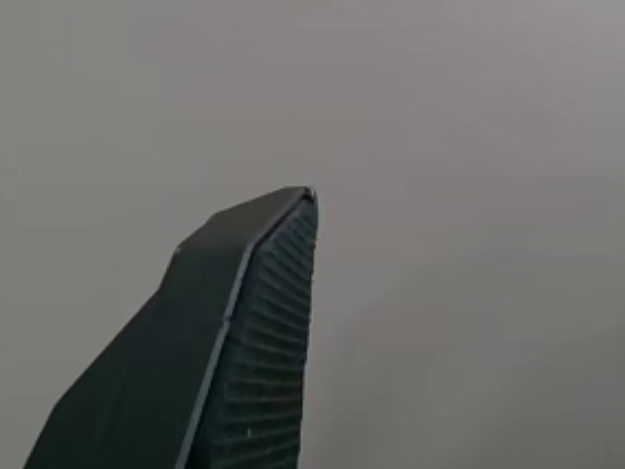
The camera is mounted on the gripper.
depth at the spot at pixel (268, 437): 0.077 m
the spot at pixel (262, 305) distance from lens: 0.078 m
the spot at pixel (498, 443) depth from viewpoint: 0.084 m
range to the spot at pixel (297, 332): 0.087 m
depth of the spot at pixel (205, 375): 0.068 m
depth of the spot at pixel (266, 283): 0.079 m
